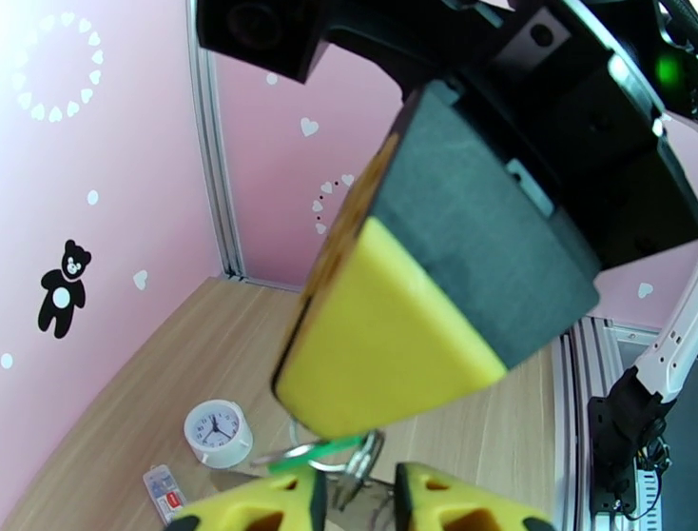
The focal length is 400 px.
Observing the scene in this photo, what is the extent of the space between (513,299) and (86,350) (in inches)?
26.29

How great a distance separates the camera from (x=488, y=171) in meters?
0.070

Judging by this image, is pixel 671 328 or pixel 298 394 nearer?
pixel 298 394

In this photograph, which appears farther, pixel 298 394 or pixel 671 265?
pixel 671 265

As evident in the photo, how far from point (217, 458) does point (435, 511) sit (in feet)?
1.477

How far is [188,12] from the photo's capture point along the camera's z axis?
0.609 m

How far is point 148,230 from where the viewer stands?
2.152 ft

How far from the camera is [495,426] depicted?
0.480 metres

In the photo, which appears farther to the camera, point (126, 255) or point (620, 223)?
point (126, 255)

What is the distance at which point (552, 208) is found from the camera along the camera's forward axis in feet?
0.257

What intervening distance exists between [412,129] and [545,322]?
0.042 meters

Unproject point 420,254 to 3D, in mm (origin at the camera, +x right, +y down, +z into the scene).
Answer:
(11, -2, 61)

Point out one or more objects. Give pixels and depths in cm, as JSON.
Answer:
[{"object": "green key", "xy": [316, 452], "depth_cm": 7.4}, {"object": "small white clock", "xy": [217, 432], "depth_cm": 46.2}]

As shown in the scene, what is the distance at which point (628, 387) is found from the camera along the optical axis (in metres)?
0.348

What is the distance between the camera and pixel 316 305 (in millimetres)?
69

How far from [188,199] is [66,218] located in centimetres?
29.8

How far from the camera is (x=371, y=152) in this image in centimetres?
67.7

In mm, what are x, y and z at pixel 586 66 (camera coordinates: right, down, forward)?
(50, -43, 64)
